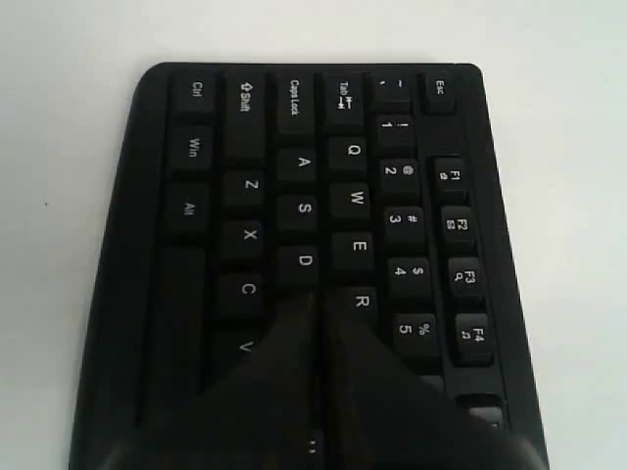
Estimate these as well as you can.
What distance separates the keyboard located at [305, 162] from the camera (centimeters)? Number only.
17.3
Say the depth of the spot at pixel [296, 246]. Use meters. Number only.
0.162
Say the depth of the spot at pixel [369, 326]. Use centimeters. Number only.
15.4
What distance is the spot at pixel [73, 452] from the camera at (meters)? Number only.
0.146
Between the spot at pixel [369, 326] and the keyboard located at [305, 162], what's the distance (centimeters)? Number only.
6.2
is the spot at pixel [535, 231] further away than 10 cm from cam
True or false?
true
